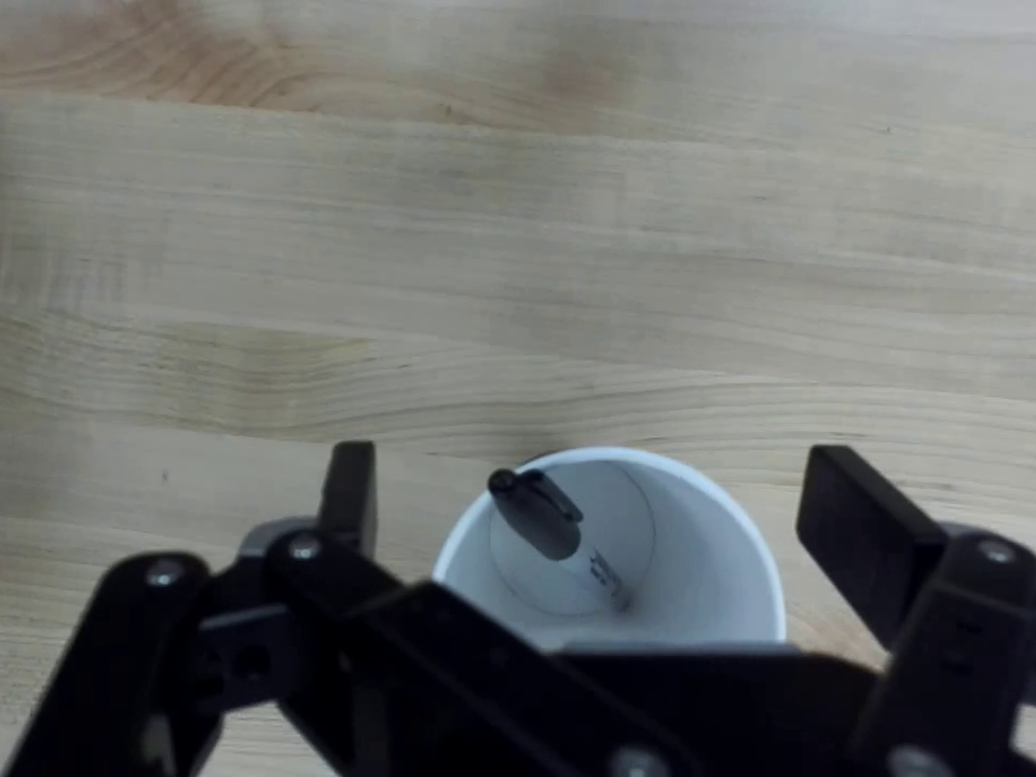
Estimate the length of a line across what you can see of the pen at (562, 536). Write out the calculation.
True span ~ 1.4 cm
Endpoints: (544, 555), (582, 517)
Span in the image = sqrt((582 - 544)**2 + (555 - 517)**2) = 54 px
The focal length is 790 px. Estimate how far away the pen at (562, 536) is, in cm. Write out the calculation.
Distance = focal length * true span / span in the image = 790 * 1.4 / 54 = 20.5 cm
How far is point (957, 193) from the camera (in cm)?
28.7
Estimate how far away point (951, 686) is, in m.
0.081
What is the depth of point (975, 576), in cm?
10.8
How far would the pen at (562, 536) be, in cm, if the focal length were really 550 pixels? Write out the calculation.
Distance = focal length * true span / span in the image = 550 * 1.4 / 54 = 14.3 cm
